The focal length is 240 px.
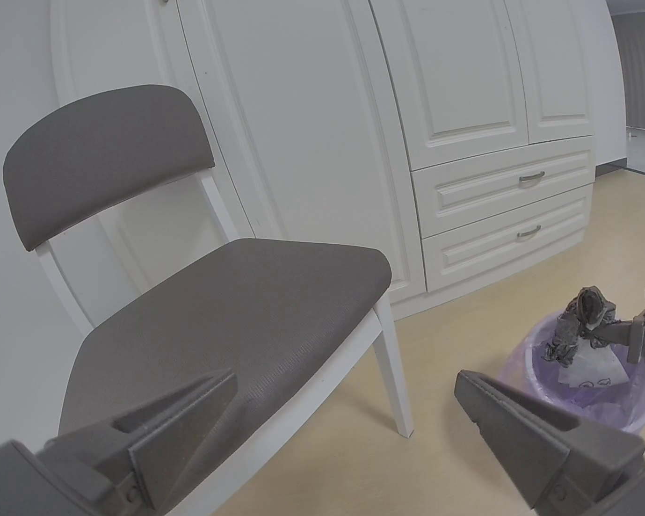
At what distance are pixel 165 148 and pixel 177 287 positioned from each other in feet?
0.84

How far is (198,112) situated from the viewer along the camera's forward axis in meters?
0.42

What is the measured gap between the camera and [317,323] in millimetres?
187

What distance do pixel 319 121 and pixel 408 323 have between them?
2.019 feet

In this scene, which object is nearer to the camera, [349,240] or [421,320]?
[349,240]

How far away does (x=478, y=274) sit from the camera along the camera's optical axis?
69.4cm

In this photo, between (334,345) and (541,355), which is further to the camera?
(541,355)

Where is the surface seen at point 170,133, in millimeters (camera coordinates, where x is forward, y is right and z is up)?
(382, -287, 228)

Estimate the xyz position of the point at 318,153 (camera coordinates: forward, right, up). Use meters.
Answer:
(0.503, -0.011, 0.228)

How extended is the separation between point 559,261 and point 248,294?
3.437ft

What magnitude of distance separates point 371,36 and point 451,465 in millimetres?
888

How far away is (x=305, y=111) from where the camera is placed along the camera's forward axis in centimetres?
46.3

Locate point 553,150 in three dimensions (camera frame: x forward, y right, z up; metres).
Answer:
(0.512, 0.706, 0.336)

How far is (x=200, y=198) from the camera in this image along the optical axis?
51.8cm

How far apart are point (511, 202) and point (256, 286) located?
727mm

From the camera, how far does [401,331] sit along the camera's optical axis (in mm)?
705

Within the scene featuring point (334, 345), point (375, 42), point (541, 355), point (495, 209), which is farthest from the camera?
point (495, 209)

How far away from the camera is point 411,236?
1.986 feet

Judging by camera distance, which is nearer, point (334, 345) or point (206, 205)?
point (334, 345)

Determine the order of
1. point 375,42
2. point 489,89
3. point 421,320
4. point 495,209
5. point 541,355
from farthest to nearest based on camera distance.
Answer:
point 421,320 > point 495,209 > point 489,89 > point 375,42 > point 541,355

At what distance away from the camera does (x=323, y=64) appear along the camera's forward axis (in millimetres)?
421

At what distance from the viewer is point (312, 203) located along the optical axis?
55.2 centimetres

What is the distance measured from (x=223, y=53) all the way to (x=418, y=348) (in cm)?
85.7
